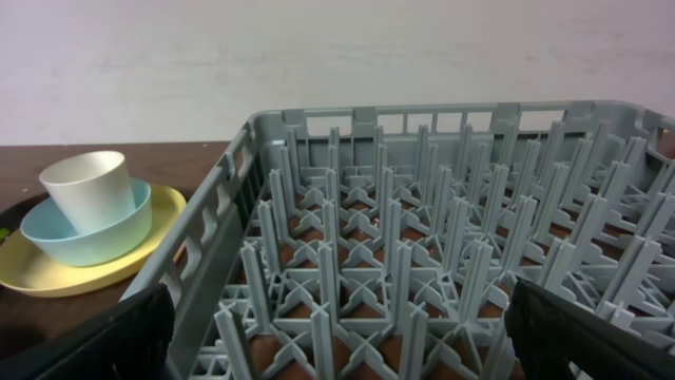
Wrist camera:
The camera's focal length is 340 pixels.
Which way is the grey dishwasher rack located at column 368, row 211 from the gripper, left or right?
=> It's right for the grey dishwasher rack located at column 368, row 211.
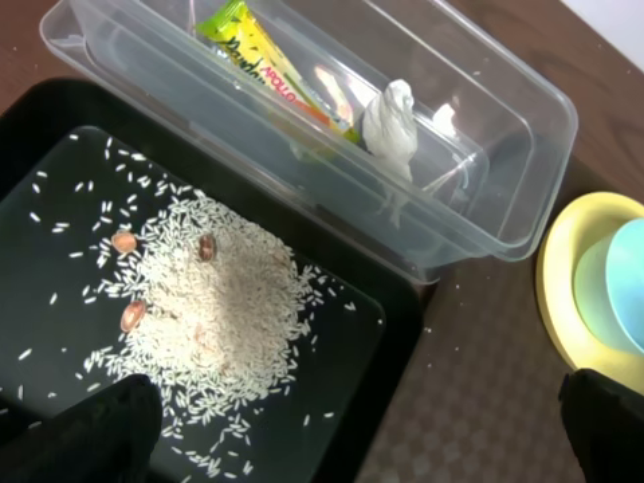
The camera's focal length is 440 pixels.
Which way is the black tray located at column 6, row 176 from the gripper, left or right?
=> It's left for the black tray located at column 6, row 176.
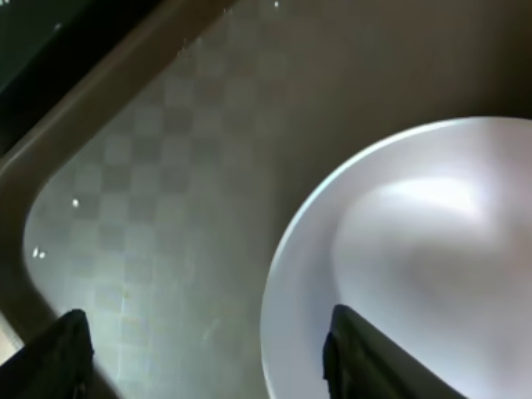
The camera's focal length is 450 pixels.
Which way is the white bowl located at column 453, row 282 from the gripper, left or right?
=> It's right for the white bowl located at column 453, row 282.
